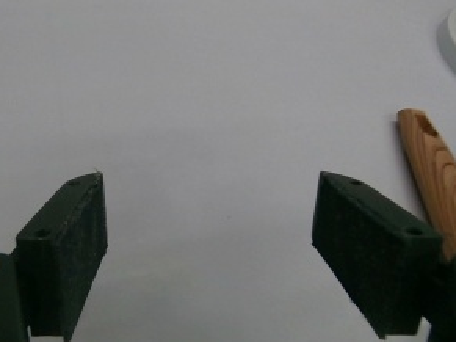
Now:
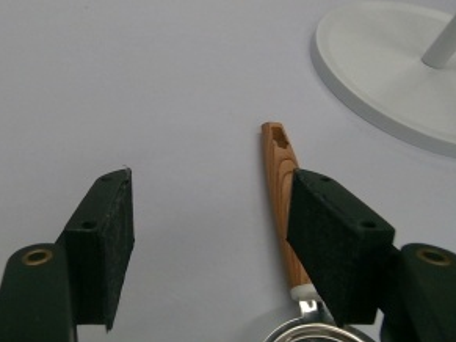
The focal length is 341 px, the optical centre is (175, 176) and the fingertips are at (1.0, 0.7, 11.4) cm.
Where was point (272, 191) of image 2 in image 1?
[427, 182]
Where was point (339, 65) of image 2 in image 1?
out of view
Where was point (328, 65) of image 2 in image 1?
out of view
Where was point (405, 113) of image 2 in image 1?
out of view
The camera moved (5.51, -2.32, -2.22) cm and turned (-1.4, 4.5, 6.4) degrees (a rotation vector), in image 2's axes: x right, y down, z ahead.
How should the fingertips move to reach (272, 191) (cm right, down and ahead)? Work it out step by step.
Same point in image 1: (427, 182)
Lens distortion: small
With the camera's turn undone = (427, 182) rotated by (1.4, -4.5, -6.4) degrees = (387, 148)
Disparity in x = 387 - 272 = 115 px
Pixels from centre = 387 - 175 = 212 px
Depth = (focal length * move right - pixels from centre * move ahead) / disparity = (341 * 5.51 - 212 * (-2.22)) / 115 = (1878.91 - (-470.64)) / 115 = 2349.55 / 115 = 20.4 cm
Right of the camera = (x - centre x) * depth / focal length = (272 - 175) * 20.4 / 341 = 5.8 cm
Down from the camera = (y - centre y) * depth / focal length = (191 - 176) * 20.4 / 341 = 0.9 cm
Offset = (right, down, depth) - fingertips = (5.8, 0.9, 20.4) - (1.0, 0.7, 11.4) = (4.8, 0.2, 9.0) cm
Between the fingers? no
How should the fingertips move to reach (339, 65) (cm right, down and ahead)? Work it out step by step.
Same point in image 1: out of view, so can't triangulate
Depth ≈ 28.5 cm
Right of the camera = (x - centre x) * depth / focal length = (339 - 175) * 28.5 / 341 = 13.7 cm
Down from the camera = (y - centre y) * depth / focal length = (65 - 176) * 28.5 / 341 = -9.3 cm
Offset = (right, down, depth) - fingertips = (13.7, -9.3, 28.5) - (1.0, 0.7, 11.4) = (12.7, -10.0, 17.1) cm
Between the fingers? no
